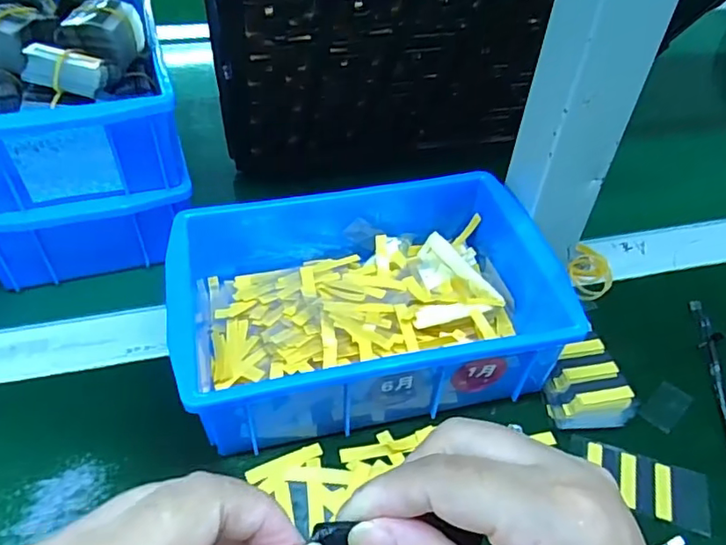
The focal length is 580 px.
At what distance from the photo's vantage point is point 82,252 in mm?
367

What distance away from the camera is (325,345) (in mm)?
313

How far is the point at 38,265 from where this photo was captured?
361 mm

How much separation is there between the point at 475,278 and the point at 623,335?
0.152 m

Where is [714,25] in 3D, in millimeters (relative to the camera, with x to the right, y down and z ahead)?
(822, -579, 1349)

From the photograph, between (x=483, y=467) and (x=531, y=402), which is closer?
(x=483, y=467)

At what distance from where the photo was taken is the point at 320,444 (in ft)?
0.985

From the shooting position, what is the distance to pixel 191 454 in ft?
0.968

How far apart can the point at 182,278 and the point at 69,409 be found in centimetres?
9.7

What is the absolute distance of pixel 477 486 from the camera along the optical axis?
0.531ft

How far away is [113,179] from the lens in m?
0.339

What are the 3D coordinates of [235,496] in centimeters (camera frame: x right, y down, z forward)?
(-3.6, 6.3, 16.2)

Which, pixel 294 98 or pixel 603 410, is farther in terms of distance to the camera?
pixel 294 98

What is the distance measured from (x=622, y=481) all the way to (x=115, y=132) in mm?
328

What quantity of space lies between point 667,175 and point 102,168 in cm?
178.1

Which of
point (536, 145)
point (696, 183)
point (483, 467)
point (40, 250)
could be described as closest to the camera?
point (483, 467)

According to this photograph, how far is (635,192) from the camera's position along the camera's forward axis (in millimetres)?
1846

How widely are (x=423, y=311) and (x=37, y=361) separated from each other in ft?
0.733

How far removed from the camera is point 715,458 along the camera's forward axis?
12.05 inches

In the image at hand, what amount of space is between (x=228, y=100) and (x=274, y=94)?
30 mm

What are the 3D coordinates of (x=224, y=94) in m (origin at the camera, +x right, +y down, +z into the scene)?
(-0.087, -0.112, 0.363)

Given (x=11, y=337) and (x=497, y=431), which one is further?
(x=11, y=337)

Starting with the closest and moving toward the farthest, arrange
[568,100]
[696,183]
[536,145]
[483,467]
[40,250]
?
[483,467] → [568,100] → [536,145] → [40,250] → [696,183]
